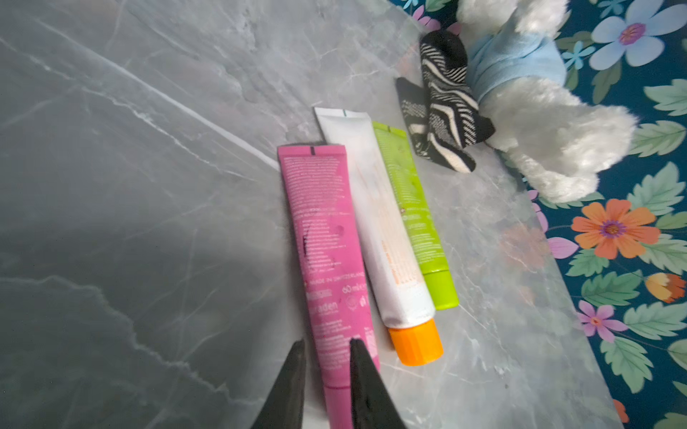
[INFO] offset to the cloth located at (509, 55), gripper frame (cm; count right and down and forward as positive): [22.4, -12.0, 29.4]
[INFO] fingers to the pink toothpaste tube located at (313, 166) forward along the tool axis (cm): 8.2
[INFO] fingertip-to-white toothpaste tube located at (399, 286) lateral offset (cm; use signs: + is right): 4.0
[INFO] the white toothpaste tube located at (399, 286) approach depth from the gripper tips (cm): 4.9
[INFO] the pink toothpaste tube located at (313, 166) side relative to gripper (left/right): left
